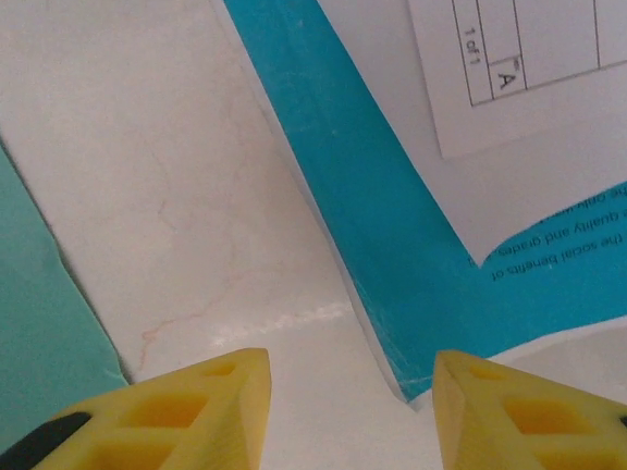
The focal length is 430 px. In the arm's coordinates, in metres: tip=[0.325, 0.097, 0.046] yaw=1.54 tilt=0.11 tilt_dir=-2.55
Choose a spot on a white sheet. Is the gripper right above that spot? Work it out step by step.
White sheet: pixel (544, 53)
Where the gripper would land: (359, 297)
Gap right in the image ≈ 0.040 m
Gap up in the image ≈ 0.064 m
Image right, in the arm's axes = (cos(yaw), sin(yaw)) = (cos(1.54), sin(1.54)) = (0.031, 1.000)
Image up, in the arm's axes = (-sin(yaw), cos(yaw)) = (-1.000, 0.031)
Move = gap right × image right + gap up × image up = 0.040 × (0.031, 1.000) + 0.064 × (-1.000, 0.031) = (-0.063, 0.042) m
Target = tip + move = (0.325, 0.097) + (-0.063, 0.042) = (0.262, 0.139) m
Distance to move = √((-0.063)² + 0.042²) = 0.076 m
Lined up (within 0.02 m)? 0.076 ≥ 0.02, so no
